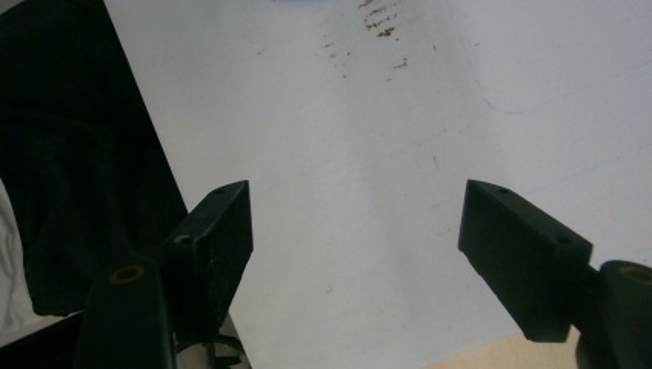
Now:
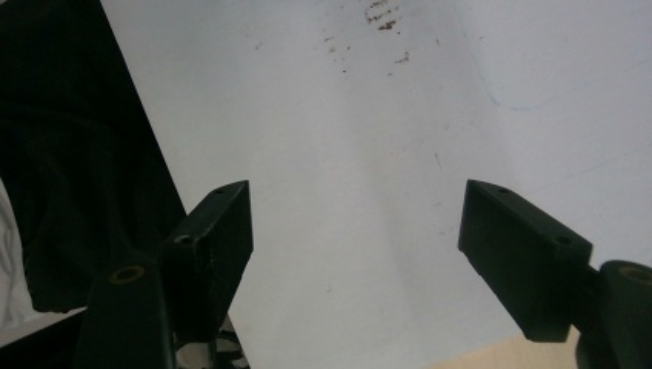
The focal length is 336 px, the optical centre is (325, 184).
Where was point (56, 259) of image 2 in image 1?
[57, 261]
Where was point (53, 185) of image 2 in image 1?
[55, 188]
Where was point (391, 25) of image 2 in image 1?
[389, 31]
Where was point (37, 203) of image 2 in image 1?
[39, 206]
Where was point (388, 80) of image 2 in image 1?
[387, 85]
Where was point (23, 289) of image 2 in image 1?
[24, 292]
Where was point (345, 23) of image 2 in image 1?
[345, 30]
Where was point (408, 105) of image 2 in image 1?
[406, 109]
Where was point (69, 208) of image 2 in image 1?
[71, 211]
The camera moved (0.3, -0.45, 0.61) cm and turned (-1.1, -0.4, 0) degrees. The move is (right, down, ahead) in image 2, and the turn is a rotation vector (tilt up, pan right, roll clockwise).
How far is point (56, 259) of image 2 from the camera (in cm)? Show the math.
Same point in image 1: (57, 261)
Lens distortion: small
With the camera's turn undone = (57, 261) rotated by (1.1, 0.4, 0) degrees = (62, 254)
Shift in x = 62 - 56 = 6 px, too small to triangulate
Depth ≈ 41.5 cm
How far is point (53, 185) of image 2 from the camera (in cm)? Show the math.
Same point in image 1: (55, 188)
Lens distortion: small
With the camera's turn undone = (55, 188) rotated by (1.1, 0.4, 0) degrees = (59, 182)
Shift in x = 59 - 53 = 6 px, too small to triangulate
Depth ≈ 41.5 cm
